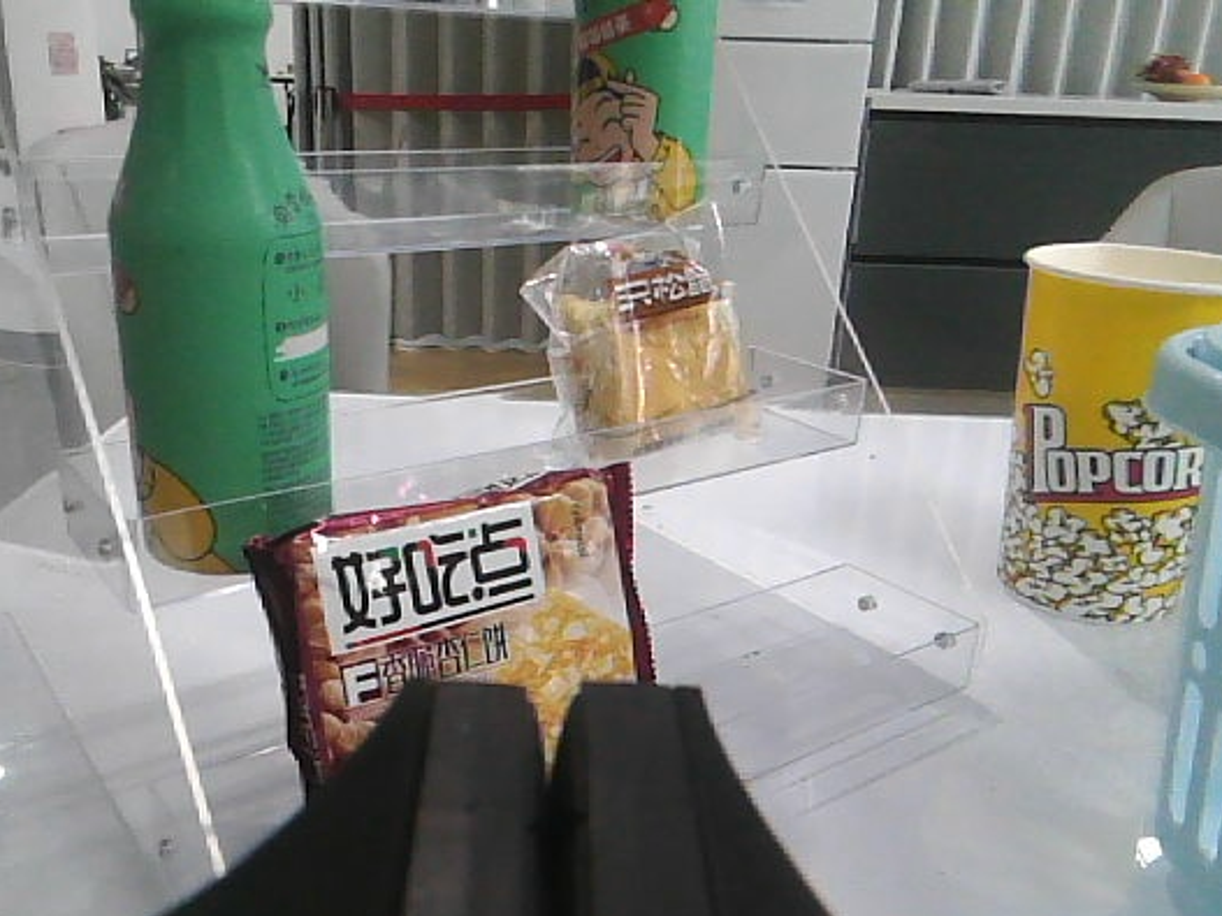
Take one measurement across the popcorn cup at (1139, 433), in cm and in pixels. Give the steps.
True size ≈ 19.5 cm
Opposite edges: (1117, 622), (1162, 249)
Size in pixels = √((1162 - 1117)² + (622 - 249)²) = 376 px
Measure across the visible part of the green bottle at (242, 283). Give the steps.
True size ≈ 6.4 cm
Opposite edges: (114, 289), (324, 280)
Size in pixels = √((324 - 114)² + (289 - 280)²) = 210 px
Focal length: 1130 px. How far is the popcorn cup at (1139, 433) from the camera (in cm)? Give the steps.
Distance = focal length × true size / size in pixels = 1130 × 19.5 / 376 = 58.6 cm
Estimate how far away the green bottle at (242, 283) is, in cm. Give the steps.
Distance = focal length × true size / size in pixels = 1130 × 6.4 / 210 = 34.4 cm
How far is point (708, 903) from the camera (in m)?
0.080
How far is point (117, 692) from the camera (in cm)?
50.2
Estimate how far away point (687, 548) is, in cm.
67.0
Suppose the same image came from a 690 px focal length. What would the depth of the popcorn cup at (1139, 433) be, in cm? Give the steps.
Distance = focal length × true size / size in pixels = 690 × 19.5 / 376 = 35.8 cm
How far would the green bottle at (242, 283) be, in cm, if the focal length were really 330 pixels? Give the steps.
Distance = focal length × true size / size in pixels = 330 × 6.4 / 210 = 10.1 cm
